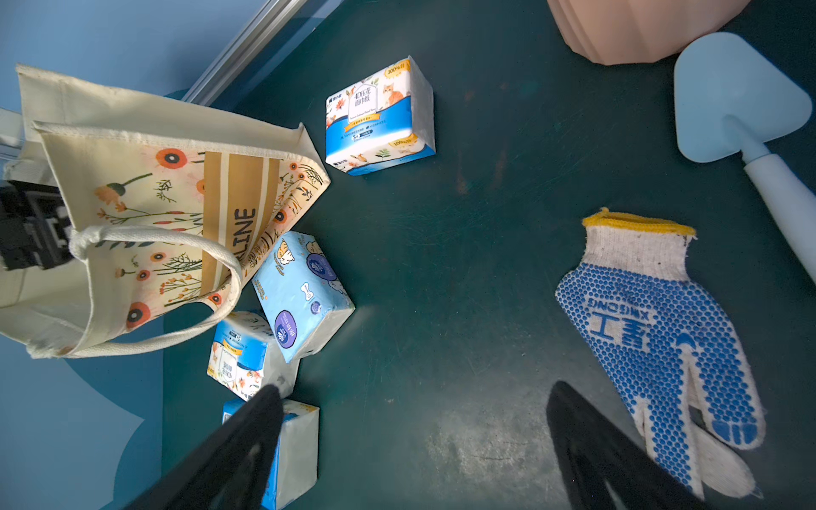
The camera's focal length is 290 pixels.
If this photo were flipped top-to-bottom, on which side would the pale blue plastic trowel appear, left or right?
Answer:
Right
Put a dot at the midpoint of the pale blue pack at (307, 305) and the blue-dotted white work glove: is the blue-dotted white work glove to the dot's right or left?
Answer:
Right
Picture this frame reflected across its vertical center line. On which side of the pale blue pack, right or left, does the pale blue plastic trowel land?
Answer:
Left
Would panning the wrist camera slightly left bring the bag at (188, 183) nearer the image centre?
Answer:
Yes
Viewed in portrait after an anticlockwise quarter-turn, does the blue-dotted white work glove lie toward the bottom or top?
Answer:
Top
